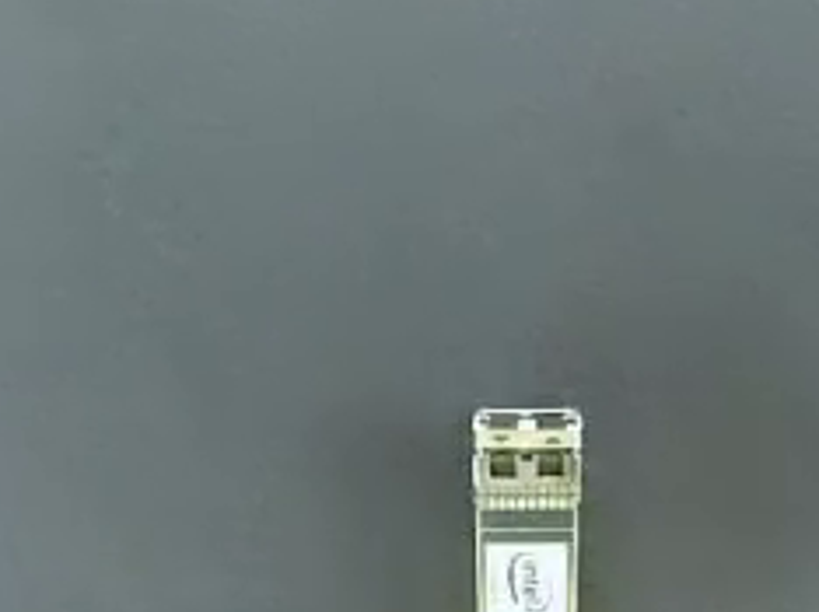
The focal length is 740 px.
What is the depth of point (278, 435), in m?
0.108
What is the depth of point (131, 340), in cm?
10.7
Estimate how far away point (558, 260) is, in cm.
10.9
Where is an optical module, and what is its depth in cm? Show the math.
Position in the image: (526, 533)
Edges: (477, 596), (575, 596)
Apparent span = 575 - 477 = 98 px
Real span ≈ 1.4 cm
Distance from the camera = focal length * real span / apparent span = 740 * 1.4 / 98 = 10.6 cm
